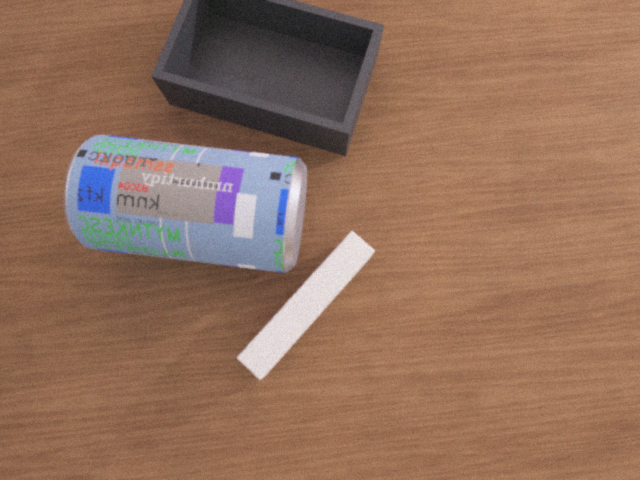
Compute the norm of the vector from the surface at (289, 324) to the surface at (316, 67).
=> around 0.176 m
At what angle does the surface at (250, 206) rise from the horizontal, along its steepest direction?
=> around 10°
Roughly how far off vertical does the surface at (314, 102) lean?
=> around 90°
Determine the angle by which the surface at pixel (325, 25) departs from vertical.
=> around 0°
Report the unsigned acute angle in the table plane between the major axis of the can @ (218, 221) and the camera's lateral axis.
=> around 7°
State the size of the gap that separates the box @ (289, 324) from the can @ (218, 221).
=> around 0.011 m
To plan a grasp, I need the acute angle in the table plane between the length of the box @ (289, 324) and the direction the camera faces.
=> around 42°
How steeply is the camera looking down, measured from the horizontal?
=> around 78°
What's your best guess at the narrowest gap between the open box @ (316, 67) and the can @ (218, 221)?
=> around 0.025 m
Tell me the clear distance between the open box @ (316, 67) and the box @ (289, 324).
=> around 0.057 m
